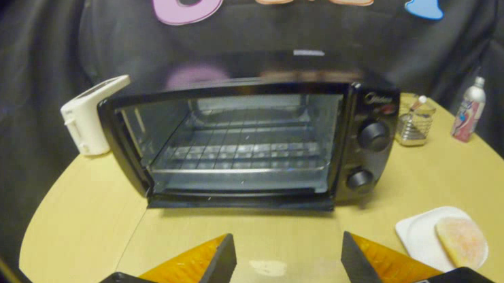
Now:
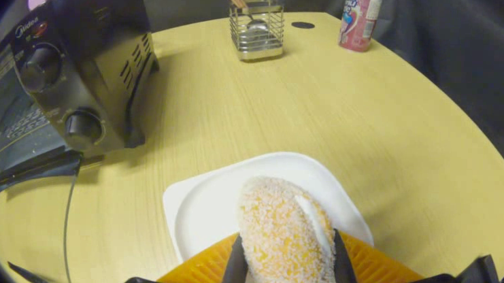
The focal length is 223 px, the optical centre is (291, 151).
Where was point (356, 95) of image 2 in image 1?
[470, 175]
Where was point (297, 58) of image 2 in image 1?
[432, 146]
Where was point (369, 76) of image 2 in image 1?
[474, 161]
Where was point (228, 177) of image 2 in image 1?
[428, 219]
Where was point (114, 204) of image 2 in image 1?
[352, 233]
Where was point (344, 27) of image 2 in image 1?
[458, 123]
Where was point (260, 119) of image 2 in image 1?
[430, 188]
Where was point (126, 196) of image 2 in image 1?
[362, 228]
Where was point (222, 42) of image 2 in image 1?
hidden
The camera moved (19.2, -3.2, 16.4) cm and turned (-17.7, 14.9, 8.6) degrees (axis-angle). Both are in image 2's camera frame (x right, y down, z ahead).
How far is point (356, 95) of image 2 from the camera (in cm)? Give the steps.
Match in image 1: (470, 175)
Lens distortion: too large to triangulate
Depth ≈ 28.7 cm
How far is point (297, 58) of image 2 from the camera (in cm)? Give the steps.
Match in image 1: (432, 146)
Lens distortion: too large to triangulate
Depth ≈ 33.9 cm
